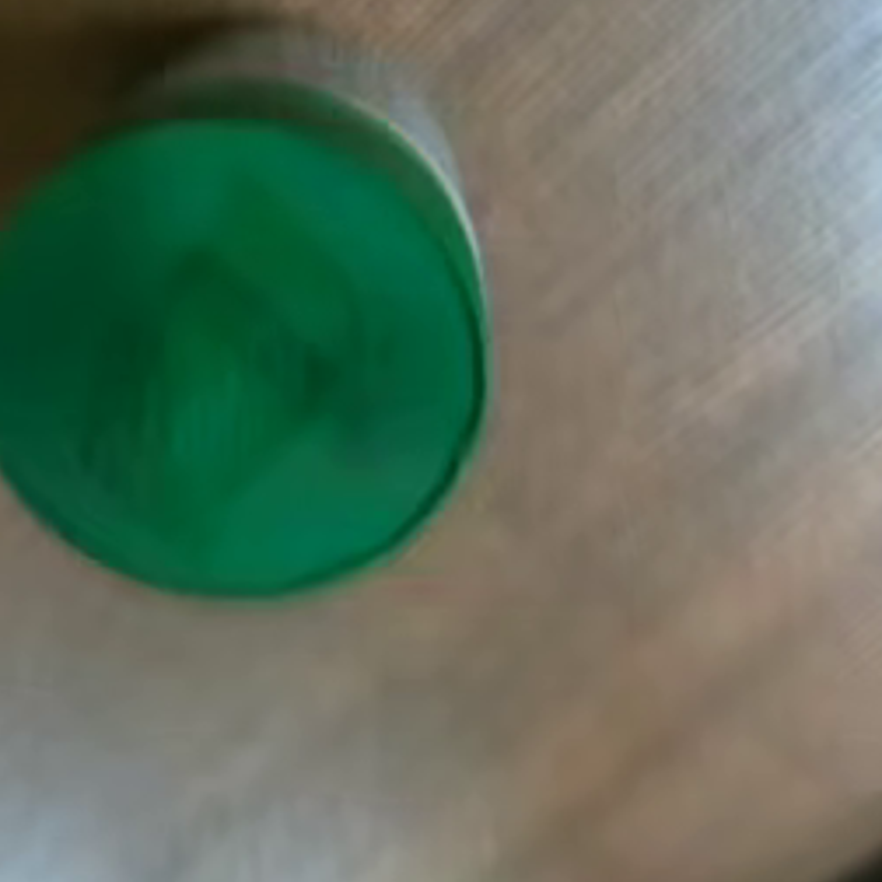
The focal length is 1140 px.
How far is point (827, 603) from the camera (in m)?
0.252
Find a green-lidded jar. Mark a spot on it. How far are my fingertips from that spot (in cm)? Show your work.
Where the fingertips would meet: at (375, 714), depth ≈ 9.5 cm
Green-lidded jar: at (229, 313), depth ≈ 13.8 cm
Forward = object depth − fingertip depth = 13.8 − 9.5 = 4.3 cm
Right of the fingertips ≈ -1.8 cm
Down from the fingertips ≈ -3.3 cm
Straight-line distance = √(forward² + right² + down²) = √(4.3² + (-1.8)² + (-3.3)²) = 5.7 cm
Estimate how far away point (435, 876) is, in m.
0.281
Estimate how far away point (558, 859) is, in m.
0.279
